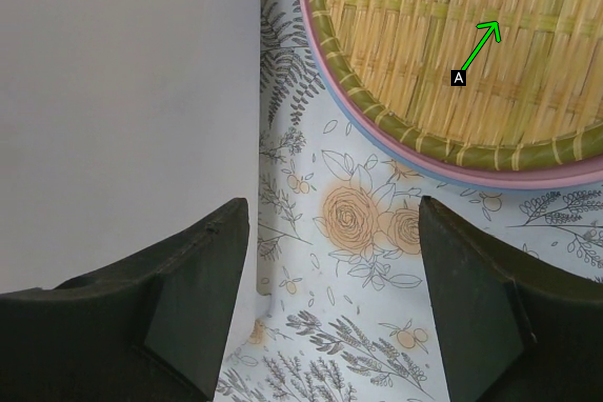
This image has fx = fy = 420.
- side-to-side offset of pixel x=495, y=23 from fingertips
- 7 centimetres to the right.
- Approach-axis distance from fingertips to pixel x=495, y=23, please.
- Approx. 7 centimetres.
